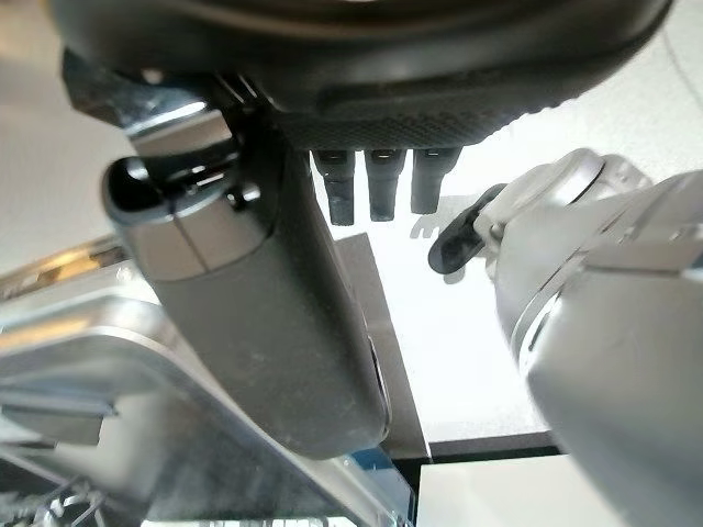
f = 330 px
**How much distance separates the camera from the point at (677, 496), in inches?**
2.9 inches

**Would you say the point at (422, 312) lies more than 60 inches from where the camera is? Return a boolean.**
false

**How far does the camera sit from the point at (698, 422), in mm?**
68 millimetres

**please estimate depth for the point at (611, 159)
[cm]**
24.4 centimetres

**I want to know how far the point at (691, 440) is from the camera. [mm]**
70 millimetres

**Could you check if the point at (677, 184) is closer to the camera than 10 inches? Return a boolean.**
true

